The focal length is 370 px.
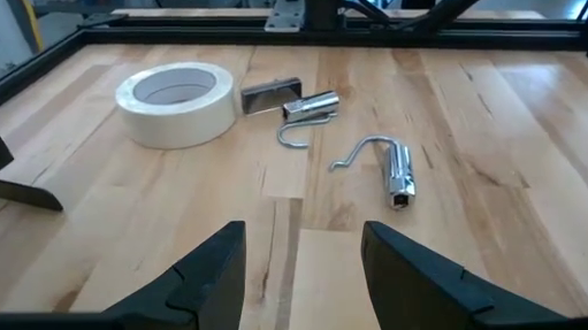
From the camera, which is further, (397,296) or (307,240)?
(307,240)

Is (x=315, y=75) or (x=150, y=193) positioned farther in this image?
(x=315, y=75)

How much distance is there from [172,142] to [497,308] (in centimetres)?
31.4

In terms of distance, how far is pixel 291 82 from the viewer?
394mm

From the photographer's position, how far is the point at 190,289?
0.06 m

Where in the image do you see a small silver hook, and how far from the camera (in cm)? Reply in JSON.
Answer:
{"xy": [300, 123], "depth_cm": 37.0}

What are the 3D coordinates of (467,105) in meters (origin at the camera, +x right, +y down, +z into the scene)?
(0.183, -0.063, 0.404)

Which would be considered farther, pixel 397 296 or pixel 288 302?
pixel 288 302

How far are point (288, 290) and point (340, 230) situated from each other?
6.1cm

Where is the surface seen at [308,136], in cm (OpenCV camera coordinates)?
(1.4, -2.7, 35.7)

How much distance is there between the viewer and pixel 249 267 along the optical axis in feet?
0.78

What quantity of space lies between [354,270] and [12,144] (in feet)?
1.13

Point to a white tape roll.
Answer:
(177,102)

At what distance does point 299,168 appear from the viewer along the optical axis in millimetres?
319

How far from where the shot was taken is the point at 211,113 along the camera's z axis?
33.9 centimetres

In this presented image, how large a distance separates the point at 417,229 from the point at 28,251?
27.1 cm

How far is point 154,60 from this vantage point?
1.667 feet

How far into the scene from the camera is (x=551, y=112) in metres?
0.39

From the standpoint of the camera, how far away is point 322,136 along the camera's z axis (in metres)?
0.36
